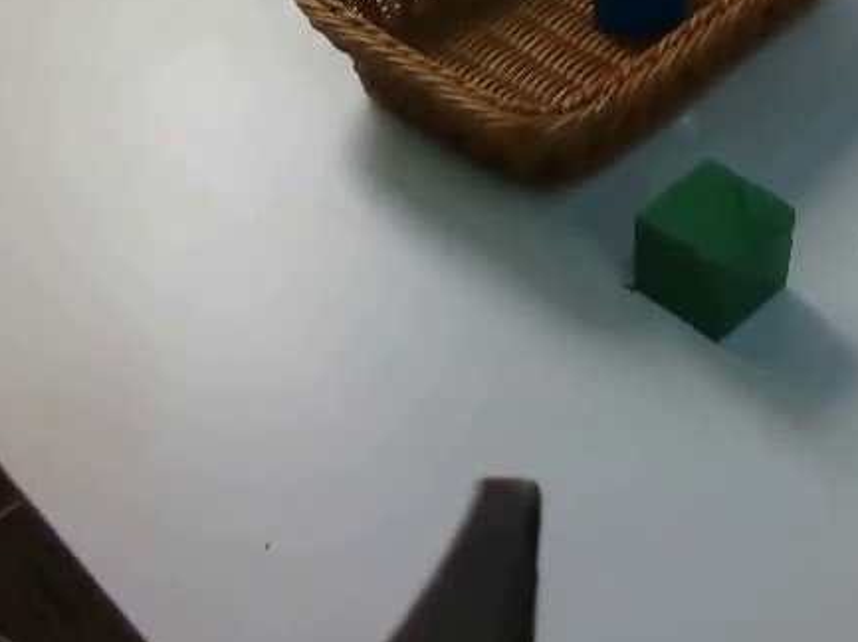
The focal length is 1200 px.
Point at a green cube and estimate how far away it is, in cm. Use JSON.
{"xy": [712, 248], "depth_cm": 50.0}
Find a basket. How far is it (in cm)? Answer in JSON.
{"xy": [438, 90], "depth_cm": 55.2}
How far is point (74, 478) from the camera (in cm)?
49.3
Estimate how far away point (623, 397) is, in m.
0.512
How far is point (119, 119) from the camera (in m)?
0.646
